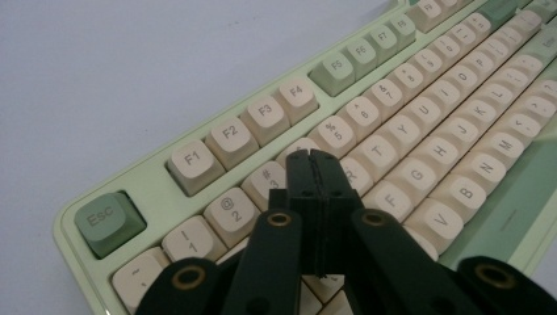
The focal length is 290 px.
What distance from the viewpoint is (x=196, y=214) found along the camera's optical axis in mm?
114

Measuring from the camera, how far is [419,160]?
5.08 inches

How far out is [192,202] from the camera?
4.55 inches

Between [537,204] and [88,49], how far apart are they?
275mm

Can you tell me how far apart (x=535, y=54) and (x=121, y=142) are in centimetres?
25.0

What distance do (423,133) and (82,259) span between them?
0.509 ft

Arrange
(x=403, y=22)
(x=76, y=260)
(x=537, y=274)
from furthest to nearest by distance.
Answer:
(x=403, y=22) → (x=537, y=274) → (x=76, y=260)

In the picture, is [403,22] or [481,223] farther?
[403,22]

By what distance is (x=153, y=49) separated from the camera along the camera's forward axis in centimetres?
20.2

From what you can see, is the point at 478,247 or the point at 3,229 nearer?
the point at 478,247

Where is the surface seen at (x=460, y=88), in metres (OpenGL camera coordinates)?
(0.099, 0.038, -0.154)

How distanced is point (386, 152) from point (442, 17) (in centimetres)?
11.7

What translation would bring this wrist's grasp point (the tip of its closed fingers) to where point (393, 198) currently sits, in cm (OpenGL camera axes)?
(3.8, -1.0, -0.4)

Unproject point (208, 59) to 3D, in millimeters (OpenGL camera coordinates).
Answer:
(-49, 69, -199)

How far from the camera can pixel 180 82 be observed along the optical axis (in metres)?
0.187

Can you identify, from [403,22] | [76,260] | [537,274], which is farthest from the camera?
[403,22]

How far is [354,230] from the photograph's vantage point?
6.8 cm

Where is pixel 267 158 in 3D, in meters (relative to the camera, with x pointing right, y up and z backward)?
(-0.005, 0.000, -0.126)

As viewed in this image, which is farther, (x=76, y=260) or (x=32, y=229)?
(x=32, y=229)

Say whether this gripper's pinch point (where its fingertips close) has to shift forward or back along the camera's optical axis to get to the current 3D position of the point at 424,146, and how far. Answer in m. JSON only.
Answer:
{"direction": "forward", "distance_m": 0.020}

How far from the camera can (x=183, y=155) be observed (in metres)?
0.114

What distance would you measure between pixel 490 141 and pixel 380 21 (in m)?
0.090

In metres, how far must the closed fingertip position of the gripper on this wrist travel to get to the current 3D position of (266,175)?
0.015

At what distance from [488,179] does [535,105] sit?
6.1cm

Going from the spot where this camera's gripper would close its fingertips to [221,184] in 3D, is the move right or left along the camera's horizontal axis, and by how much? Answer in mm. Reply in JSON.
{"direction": "left", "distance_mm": 34}

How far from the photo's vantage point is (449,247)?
0.373 feet

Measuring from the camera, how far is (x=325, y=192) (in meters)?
0.078
